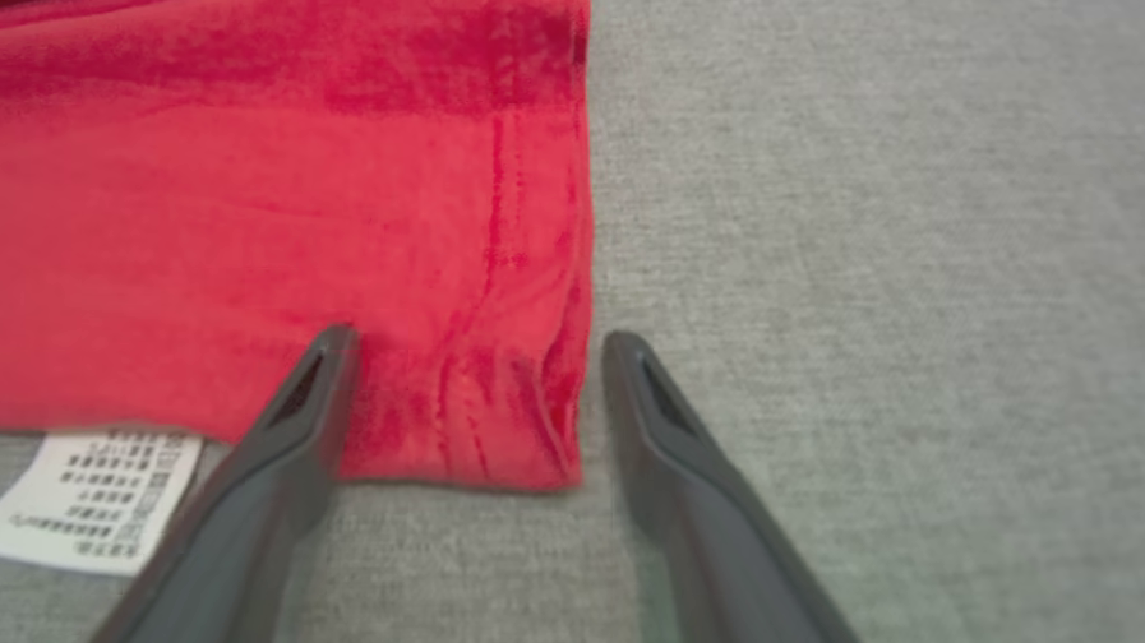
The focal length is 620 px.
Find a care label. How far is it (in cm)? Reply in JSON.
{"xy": [89, 496], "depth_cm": 9.0}
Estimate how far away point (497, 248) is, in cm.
11.3
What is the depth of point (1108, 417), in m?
0.093
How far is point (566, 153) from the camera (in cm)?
12.3
